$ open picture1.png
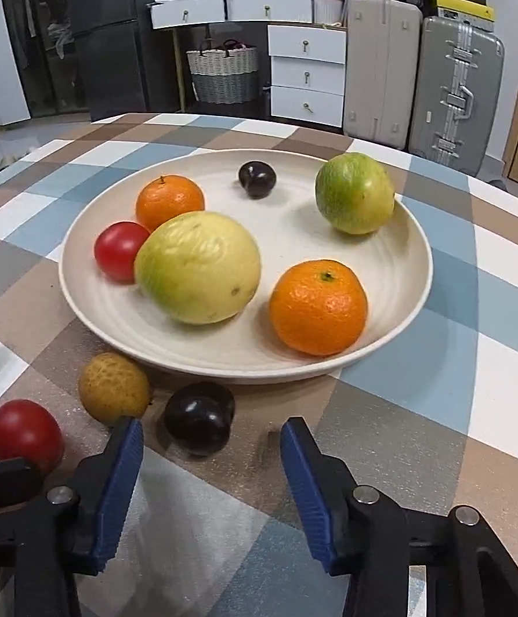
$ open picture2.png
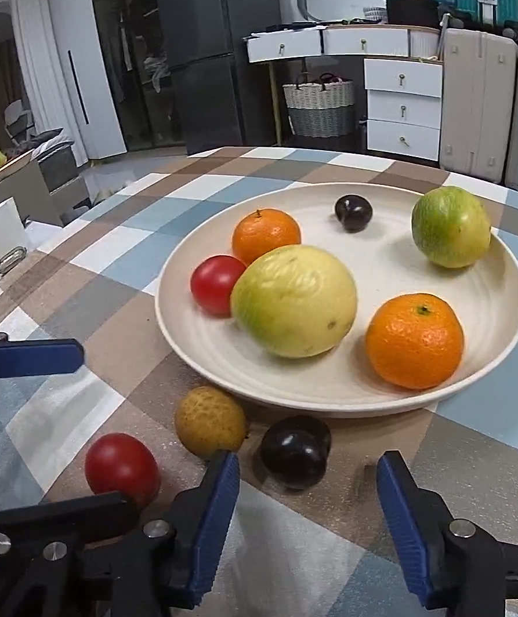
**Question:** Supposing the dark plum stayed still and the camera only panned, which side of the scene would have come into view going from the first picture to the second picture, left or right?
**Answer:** Left

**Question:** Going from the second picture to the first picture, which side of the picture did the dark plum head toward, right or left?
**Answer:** Left

